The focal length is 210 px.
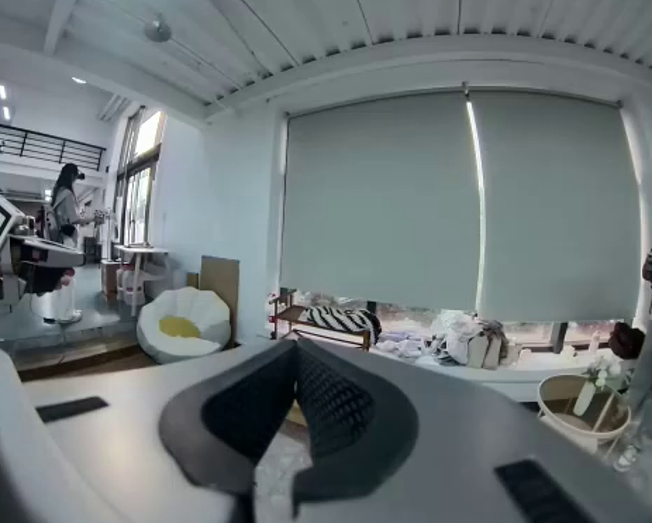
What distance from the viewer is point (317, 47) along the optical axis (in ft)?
4.330

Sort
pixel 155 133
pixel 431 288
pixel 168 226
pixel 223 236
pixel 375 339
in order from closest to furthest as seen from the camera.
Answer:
pixel 375 339 < pixel 431 288 < pixel 223 236 < pixel 168 226 < pixel 155 133

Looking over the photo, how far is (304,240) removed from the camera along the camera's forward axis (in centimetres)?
198.6

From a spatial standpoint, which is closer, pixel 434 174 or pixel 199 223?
pixel 434 174

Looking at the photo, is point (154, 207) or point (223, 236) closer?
point (223, 236)

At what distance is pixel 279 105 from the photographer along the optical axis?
1.800m

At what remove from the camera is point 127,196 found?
12.224ft

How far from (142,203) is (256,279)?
3632mm

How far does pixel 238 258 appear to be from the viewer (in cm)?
204.3

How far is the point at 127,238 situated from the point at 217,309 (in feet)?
13.021

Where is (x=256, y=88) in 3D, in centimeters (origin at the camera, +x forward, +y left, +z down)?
(171.9, 68.5, -180.6)

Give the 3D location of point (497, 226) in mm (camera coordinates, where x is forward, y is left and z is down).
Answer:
(1396, -1308, -231)

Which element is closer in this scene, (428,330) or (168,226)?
(428,330)

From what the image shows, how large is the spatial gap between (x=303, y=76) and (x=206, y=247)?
6.837 ft

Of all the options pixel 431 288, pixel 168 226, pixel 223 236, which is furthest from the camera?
pixel 168 226

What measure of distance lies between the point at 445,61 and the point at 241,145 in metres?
2.088

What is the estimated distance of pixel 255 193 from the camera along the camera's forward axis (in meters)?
1.917

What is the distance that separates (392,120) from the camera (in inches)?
62.54

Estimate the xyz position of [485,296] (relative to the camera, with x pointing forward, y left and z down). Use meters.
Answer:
(1.468, -1.219, 0.291)

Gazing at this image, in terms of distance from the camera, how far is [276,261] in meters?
2.058

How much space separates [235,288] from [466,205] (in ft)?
7.217

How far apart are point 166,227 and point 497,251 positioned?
3.790 m

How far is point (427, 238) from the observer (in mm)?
1600
